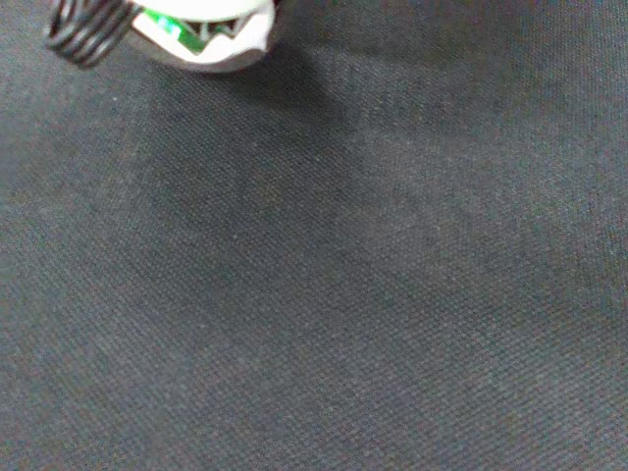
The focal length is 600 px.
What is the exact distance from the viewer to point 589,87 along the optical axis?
11.9 centimetres

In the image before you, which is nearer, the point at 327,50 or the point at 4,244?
the point at 4,244

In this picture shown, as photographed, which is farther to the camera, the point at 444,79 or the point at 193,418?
the point at 444,79

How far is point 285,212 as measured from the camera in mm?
105

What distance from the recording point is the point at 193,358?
0.092 metres

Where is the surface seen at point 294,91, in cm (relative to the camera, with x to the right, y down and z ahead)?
(-0.4, -2.9, 11.8)

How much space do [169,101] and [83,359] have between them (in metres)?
0.051

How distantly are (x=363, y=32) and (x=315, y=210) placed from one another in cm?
4.4

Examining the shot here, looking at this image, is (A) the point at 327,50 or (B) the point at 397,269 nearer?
(B) the point at 397,269

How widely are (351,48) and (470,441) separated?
0.258 ft

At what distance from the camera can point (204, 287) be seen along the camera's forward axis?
0.321 ft

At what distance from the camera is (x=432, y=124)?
0.115 meters

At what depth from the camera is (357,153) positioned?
0.111 meters

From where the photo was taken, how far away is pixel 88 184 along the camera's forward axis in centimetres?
10.7

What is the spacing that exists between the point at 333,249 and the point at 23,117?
6.4 centimetres

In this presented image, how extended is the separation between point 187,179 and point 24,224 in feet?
0.093

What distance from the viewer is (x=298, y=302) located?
0.097 meters

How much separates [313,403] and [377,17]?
8.2 centimetres

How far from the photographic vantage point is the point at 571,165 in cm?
11.1

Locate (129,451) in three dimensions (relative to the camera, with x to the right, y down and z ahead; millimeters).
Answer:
(-27, 31, 86)

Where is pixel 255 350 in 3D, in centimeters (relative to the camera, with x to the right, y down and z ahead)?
(-0.9, 1.8, 9.3)
